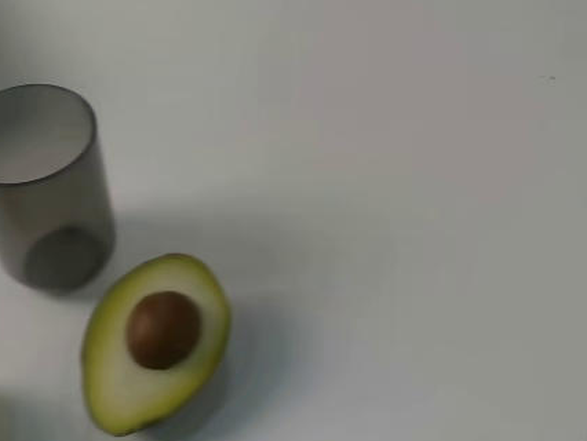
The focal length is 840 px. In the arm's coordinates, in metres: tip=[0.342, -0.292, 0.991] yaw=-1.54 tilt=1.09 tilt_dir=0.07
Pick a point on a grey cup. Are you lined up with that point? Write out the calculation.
Grey cup: pixel (32, 185)
Going straight down, the gripper lands: below the picture
Gap right in the picture ≈ -0.099 m
Gap up in the picture ≈ 0.192 m
Picture right, in the arm's axes = (cos(yaw), sin(yaw)) = (cos(-1.54), sin(-1.54)) = (0.031, -1.000)
Picture up, in the arm's axes = (-sin(yaw), cos(yaw)) = (1.000, 0.031)
Move = gap right × picture right + gap up × picture up = -0.099 × (0.031, -1.000) + 0.192 × (1.000, 0.031) = (0.189, 0.105) m
New position = tip + move = (0.342, -0.292) + (0.189, 0.105) = (0.531, -0.187) m
Length of the move = √(0.189² + 0.105²) = 0.216 m
Lined up (within 0.02 m)? 0.216 ≥ 0.02, so no
